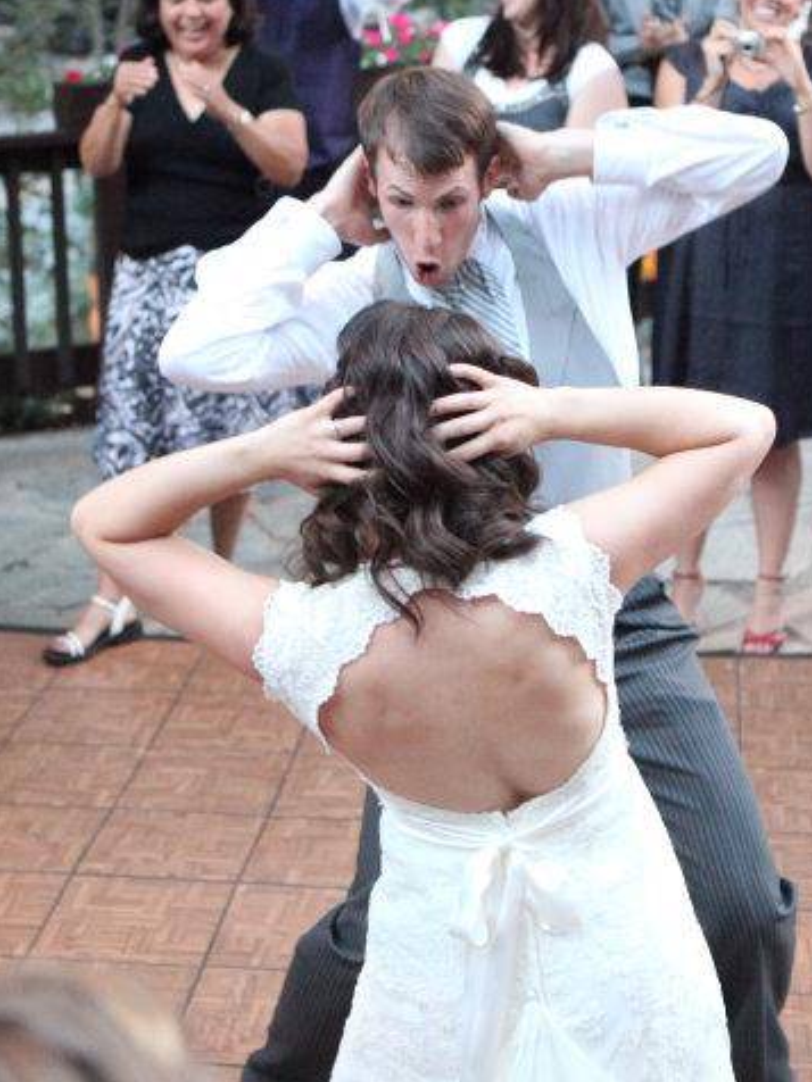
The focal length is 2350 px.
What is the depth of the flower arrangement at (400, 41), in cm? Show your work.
Edges: (358, 40), (443, 26)
True size ≈ 37.9 cm
Size in the image = √((443 - 358)² + (40 - 26)²) = 86 px
Distance from the camera = focal length × true size / size in the image = 2350 × 37.9 / 86 = 1035.6 cm
